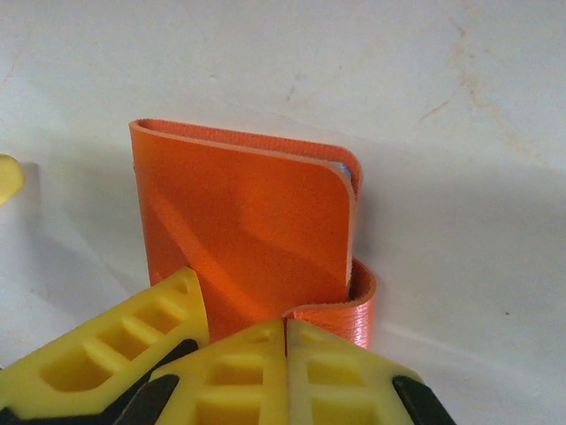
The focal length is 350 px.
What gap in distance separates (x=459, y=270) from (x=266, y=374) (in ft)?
0.176

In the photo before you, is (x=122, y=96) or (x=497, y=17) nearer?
(x=497, y=17)

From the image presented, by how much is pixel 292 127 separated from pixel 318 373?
0.195 feet

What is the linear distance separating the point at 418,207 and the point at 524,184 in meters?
0.022

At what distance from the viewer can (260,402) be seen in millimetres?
57

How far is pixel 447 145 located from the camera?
3.03 inches

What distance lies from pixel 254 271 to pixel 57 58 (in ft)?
0.338

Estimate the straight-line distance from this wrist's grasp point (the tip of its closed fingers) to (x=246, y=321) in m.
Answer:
0.019

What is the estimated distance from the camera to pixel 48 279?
7.25 inches

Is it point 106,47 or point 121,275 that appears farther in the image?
point 121,275

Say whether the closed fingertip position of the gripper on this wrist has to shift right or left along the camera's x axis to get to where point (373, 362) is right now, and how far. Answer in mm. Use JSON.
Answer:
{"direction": "right", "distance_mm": 17}

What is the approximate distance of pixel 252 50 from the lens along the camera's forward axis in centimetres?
8.9

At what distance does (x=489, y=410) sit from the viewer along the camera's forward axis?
3.75 inches

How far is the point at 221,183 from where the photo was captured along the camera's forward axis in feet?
0.314

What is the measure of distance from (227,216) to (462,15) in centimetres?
7.1

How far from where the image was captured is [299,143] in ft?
0.300

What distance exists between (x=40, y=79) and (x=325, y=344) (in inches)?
5.46

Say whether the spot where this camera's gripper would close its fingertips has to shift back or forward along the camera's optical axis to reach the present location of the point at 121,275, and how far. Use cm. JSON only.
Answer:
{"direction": "forward", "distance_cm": 5.8}

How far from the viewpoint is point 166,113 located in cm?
10.9

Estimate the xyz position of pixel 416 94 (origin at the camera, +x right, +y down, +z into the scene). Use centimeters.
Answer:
(3.0, -2.6, 7.6)

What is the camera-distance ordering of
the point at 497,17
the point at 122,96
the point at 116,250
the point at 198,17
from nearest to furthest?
the point at 497,17
the point at 198,17
the point at 122,96
the point at 116,250

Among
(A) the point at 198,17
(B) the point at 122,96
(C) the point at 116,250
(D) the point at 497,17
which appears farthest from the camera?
(C) the point at 116,250

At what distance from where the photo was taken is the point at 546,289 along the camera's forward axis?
0.078 metres

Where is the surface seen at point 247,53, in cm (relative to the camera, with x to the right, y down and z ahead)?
(-0.9, -4.1, 9.0)

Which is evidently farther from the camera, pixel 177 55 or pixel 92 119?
pixel 92 119

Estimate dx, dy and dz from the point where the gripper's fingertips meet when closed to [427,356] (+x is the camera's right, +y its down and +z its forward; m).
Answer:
(0.040, 0.007, 0.004)

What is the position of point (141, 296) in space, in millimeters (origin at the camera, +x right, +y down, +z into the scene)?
(-37, 22, 92)
